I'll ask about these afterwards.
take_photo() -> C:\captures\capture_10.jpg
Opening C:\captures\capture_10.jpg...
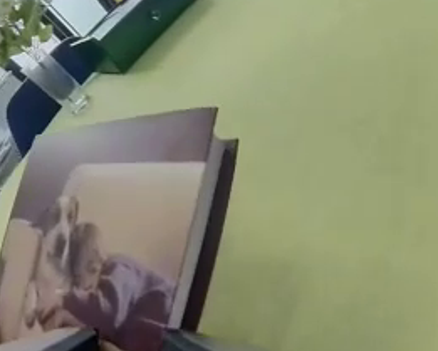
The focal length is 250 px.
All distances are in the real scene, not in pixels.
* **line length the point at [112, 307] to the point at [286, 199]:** 0.137 meters
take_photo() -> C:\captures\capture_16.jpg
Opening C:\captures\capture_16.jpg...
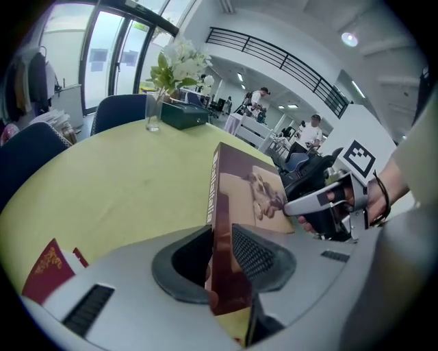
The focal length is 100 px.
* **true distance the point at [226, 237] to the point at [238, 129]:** 1.163 meters
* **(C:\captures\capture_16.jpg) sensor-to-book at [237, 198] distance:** 0.127 meters
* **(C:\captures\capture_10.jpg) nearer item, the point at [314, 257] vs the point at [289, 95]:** the point at [314, 257]
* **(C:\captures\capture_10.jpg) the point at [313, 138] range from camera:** 0.206 meters
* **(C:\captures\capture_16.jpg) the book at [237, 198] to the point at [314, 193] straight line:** 0.126 meters
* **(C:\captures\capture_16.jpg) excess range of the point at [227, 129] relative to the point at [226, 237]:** 1.290 meters
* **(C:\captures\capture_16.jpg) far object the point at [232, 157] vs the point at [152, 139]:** the point at [152, 139]
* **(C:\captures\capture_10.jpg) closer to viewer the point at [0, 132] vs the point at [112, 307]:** the point at [112, 307]
